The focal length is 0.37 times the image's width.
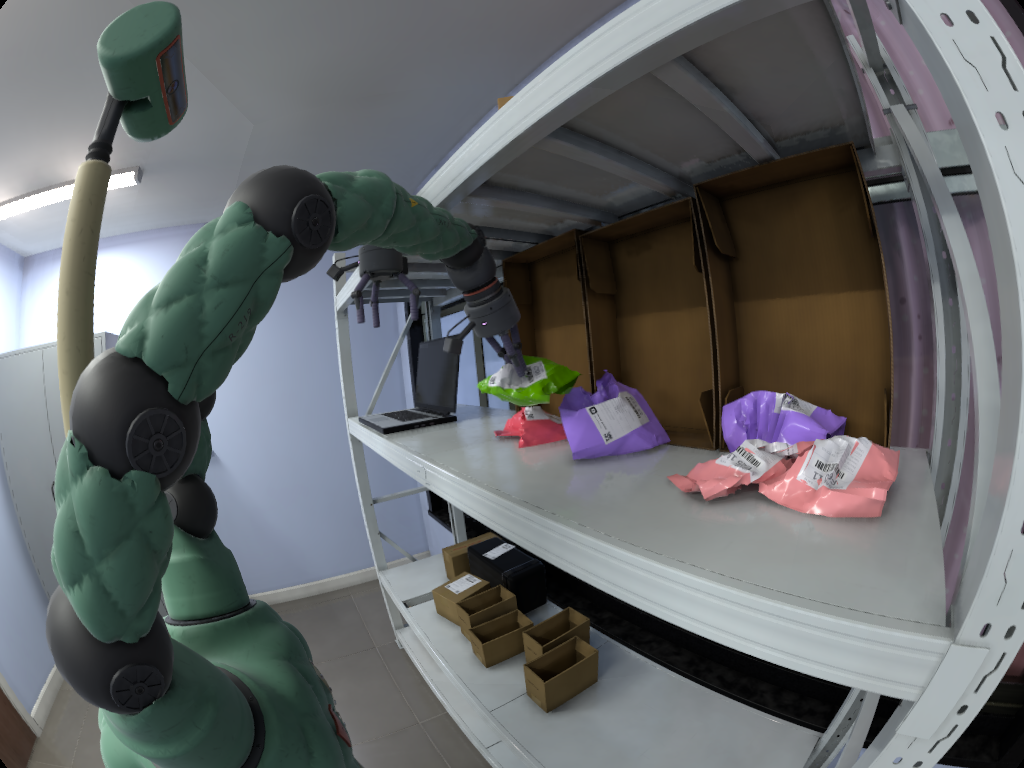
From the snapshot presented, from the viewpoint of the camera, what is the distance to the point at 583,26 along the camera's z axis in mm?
815

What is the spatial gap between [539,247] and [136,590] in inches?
39.23

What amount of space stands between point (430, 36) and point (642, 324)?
1093 millimetres

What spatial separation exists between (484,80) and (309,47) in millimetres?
642

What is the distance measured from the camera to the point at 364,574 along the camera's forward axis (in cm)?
227.6

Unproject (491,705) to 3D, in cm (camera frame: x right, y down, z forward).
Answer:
(-5.7, 89.3, 79.9)

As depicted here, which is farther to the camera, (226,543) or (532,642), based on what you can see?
(226,543)

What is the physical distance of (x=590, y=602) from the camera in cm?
127.9

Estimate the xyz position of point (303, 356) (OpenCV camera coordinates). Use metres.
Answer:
(-1.274, -0.168, 2.097)

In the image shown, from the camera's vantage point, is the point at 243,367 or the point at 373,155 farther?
the point at 243,367

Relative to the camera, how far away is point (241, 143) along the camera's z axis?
1.10 m

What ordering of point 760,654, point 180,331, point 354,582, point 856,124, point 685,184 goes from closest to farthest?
point 180,331, point 760,654, point 856,124, point 685,184, point 354,582

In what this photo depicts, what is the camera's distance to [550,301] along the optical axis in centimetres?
105.7

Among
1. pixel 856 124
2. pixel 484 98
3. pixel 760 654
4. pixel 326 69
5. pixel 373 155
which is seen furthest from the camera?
pixel 373 155

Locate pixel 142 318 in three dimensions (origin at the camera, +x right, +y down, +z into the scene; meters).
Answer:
(-0.235, -0.042, 0.159)

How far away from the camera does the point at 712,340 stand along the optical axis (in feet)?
1.92

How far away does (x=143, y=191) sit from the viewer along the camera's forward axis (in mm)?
1080

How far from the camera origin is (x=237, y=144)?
3.607 ft

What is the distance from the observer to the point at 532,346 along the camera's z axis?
112.7 cm

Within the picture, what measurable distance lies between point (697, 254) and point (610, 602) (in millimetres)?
1180

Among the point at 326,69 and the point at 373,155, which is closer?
the point at 326,69

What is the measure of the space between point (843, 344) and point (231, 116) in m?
1.92

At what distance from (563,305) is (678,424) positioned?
44.8 centimetres
